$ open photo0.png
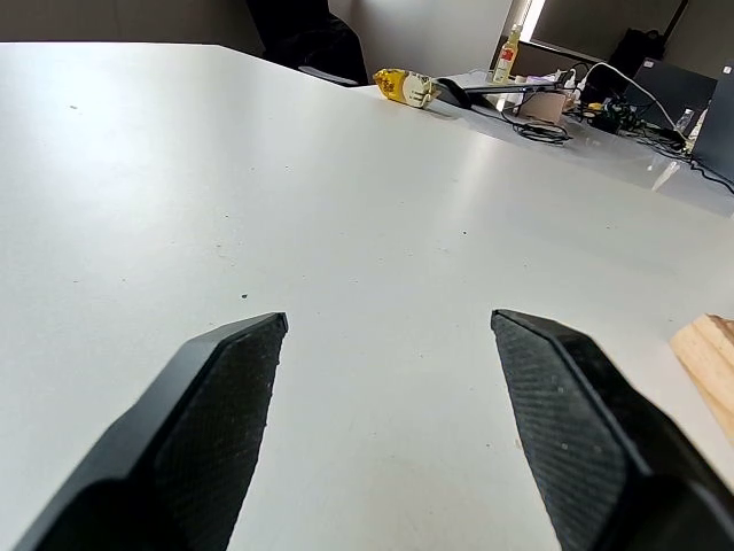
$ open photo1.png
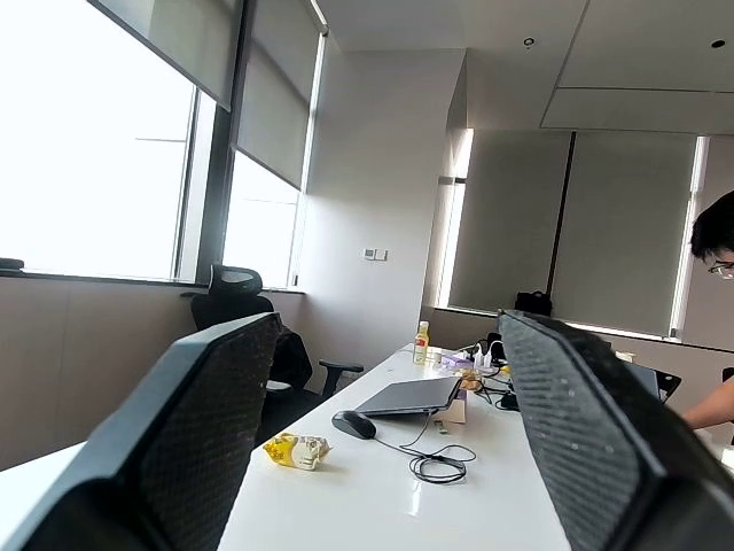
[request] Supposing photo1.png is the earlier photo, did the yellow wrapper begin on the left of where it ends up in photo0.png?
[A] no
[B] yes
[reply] B
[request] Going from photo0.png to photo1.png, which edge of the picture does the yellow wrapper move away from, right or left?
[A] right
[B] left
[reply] A
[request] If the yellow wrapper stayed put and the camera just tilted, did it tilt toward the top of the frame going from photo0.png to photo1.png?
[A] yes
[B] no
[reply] A
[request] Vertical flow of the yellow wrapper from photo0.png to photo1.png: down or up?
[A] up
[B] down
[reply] B
